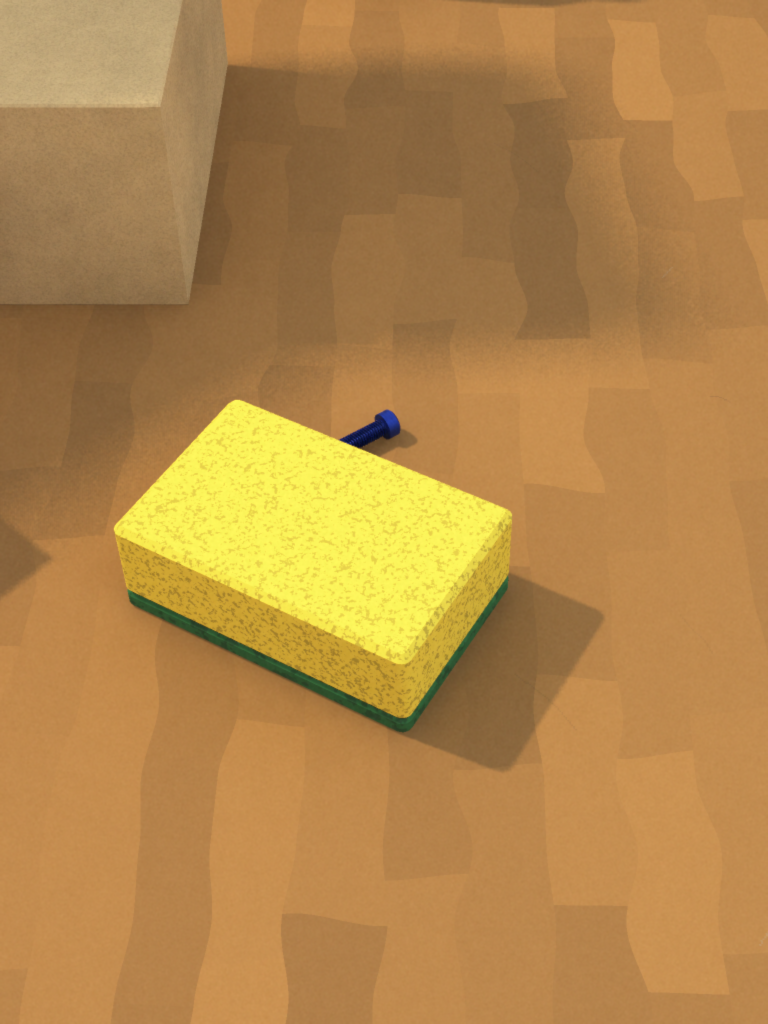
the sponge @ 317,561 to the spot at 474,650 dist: 57 mm.
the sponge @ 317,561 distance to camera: 448 mm.
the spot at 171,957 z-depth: 405 mm.
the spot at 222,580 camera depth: 446 mm.
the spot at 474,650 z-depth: 469 mm.
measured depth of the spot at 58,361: 559 mm.
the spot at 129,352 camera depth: 561 mm.
